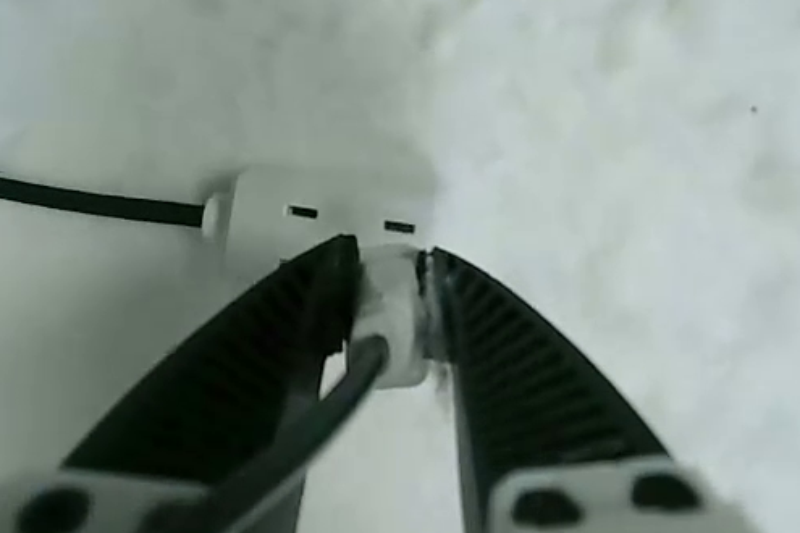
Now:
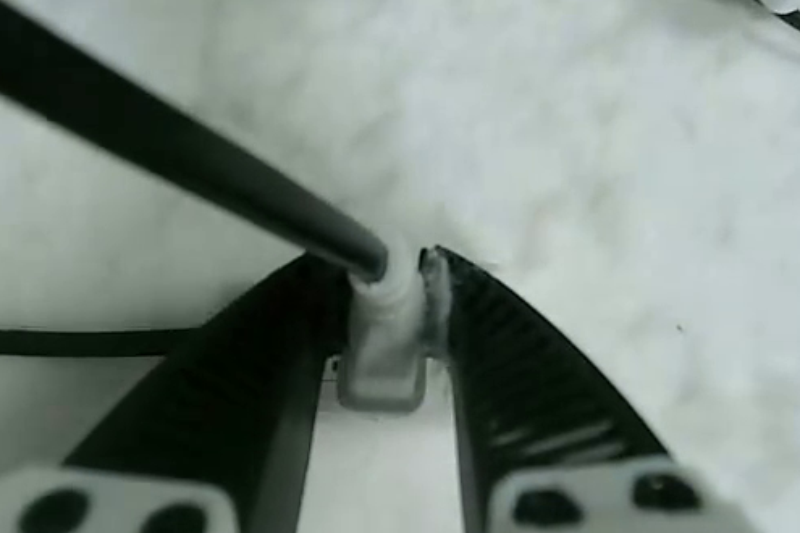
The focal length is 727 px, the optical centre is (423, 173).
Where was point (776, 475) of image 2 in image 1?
out of view
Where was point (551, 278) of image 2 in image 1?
[631, 76]
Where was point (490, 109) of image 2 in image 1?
out of view
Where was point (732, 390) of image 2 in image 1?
out of view
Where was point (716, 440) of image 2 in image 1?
[788, 207]
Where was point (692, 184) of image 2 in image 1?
out of view
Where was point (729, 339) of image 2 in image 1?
out of view
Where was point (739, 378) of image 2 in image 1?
out of view
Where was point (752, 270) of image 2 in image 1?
out of view
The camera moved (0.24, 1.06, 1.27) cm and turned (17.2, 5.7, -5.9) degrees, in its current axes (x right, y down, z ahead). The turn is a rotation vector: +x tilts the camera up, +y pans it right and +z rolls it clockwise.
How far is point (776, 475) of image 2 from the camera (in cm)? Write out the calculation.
In image 1: out of view, so can't triangulate
Depth by eye ≈ 15.4 cm
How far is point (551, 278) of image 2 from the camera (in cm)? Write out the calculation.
In image 1: (631, 76)
Lens distortion: small
With the camera's turn undone = (631, 76) rotated by (-17.2, -5.7, 5.9) degrees = (553, 314)
Disparity in y = 314 - 278 = 36 px
Pixels from centre = 314 - 173 = 141 px
Depth = (focal length * move down - pixels from centre * move ahead) / disparity = (727 * 1.06 - 141 * 1.27) / 36 = (770.62 - 179.07) / 36 = 591.55 / 36 = 16.4 cm
